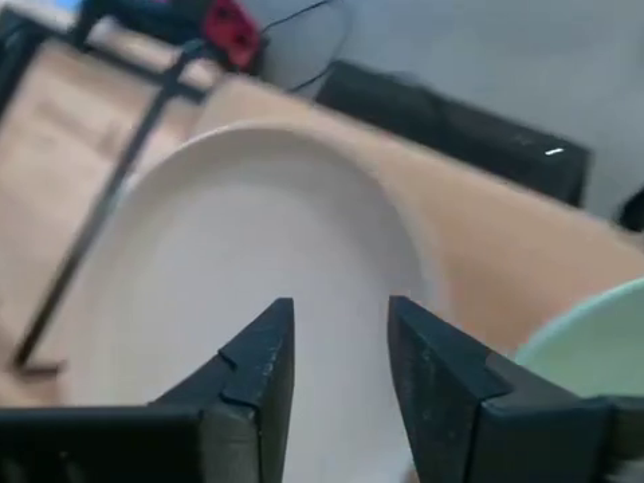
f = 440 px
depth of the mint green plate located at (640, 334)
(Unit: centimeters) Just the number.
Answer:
14.6
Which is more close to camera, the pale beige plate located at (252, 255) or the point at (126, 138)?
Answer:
pale beige plate located at (252, 255)
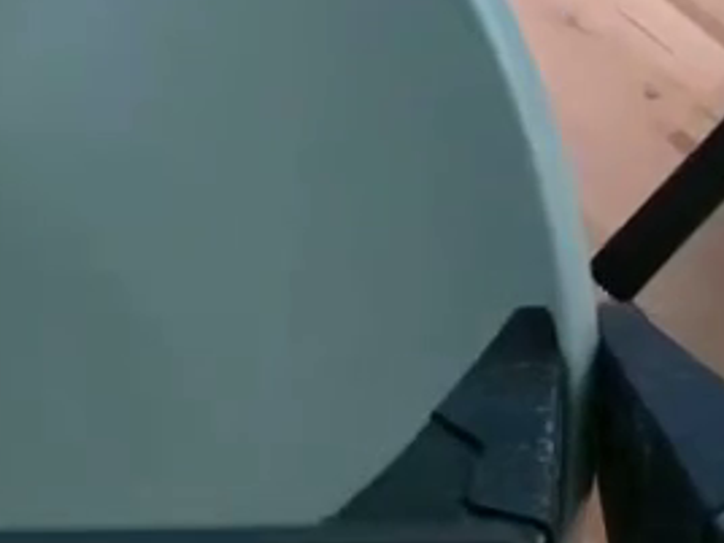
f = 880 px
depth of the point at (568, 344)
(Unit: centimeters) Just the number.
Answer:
9.1
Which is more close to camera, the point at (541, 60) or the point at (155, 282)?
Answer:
point at (155, 282)
